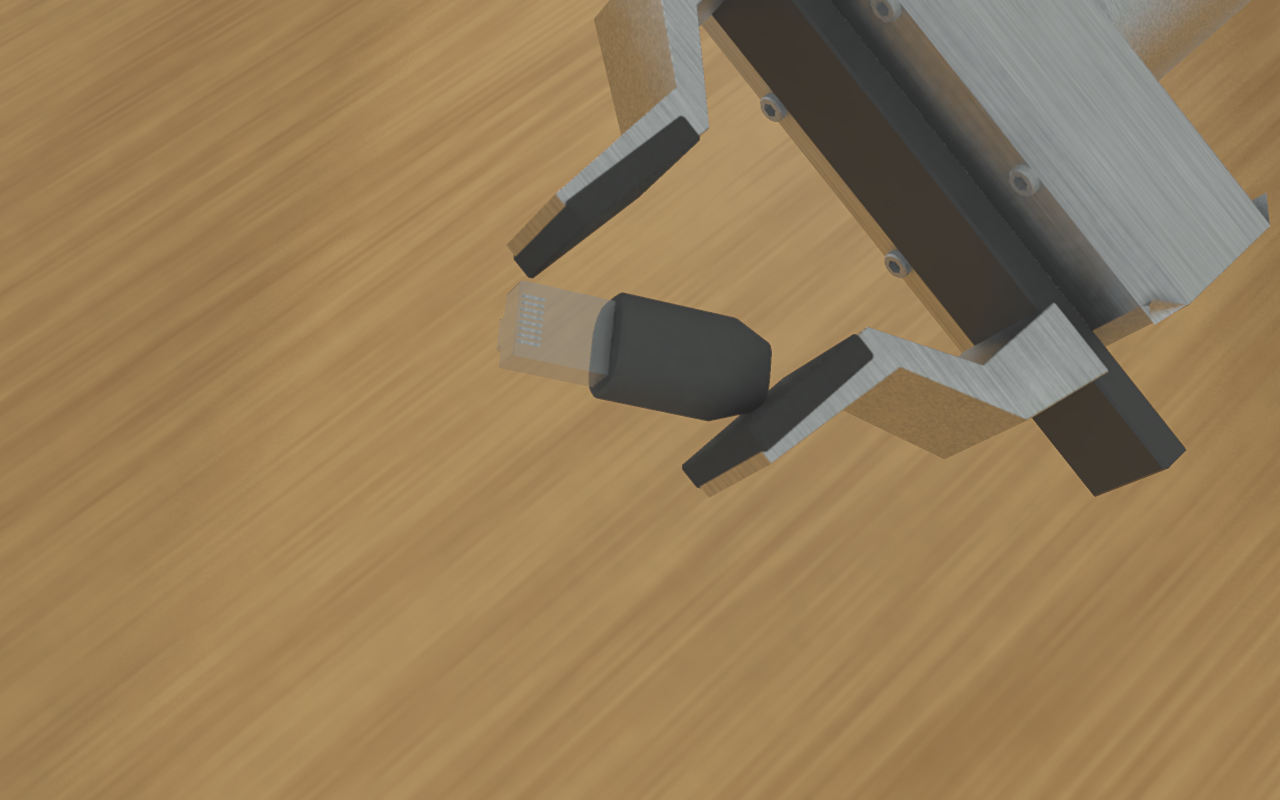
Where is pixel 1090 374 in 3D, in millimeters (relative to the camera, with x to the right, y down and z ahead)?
(70, -4, 324)

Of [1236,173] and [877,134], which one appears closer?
[877,134]

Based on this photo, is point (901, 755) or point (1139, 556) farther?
point (1139, 556)

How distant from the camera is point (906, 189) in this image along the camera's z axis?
33.4 cm

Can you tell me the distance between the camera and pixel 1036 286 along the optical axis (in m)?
0.329

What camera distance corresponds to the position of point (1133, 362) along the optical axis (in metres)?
0.442

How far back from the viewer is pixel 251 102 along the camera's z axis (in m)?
0.512

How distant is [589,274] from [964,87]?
6.30 inches

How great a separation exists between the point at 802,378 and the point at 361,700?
0.126 meters

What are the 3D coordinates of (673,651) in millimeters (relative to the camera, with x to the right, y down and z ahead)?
(6, 47, 394)

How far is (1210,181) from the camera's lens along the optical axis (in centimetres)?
32.6

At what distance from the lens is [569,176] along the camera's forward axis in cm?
48.9

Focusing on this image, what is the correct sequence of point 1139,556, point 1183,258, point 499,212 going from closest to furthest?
point 1183,258
point 1139,556
point 499,212

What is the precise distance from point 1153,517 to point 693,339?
0.144m

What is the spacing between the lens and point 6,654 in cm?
39.9

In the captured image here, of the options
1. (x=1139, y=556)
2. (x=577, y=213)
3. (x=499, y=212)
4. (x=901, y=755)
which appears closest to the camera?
(x=577, y=213)

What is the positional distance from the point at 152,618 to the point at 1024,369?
180 mm

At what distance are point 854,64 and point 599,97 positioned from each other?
188 mm

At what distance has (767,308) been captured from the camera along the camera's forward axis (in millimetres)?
457

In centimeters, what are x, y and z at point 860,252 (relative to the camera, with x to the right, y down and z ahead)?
(4.9, -3.3, 46.8)

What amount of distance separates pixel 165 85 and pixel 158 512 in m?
0.140

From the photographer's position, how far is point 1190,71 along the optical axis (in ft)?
1.669
